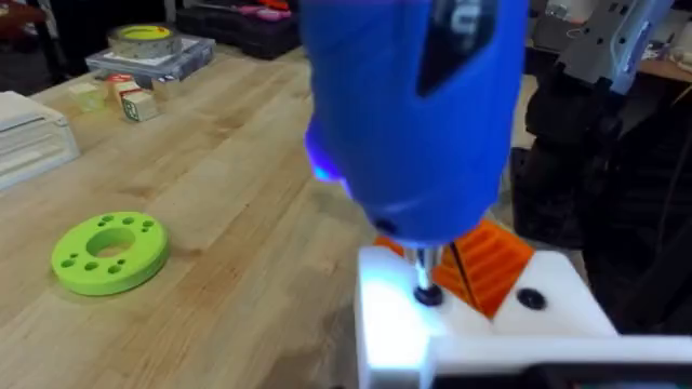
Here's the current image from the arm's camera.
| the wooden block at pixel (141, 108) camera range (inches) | 21.3 |
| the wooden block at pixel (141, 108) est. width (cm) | 4.4 |
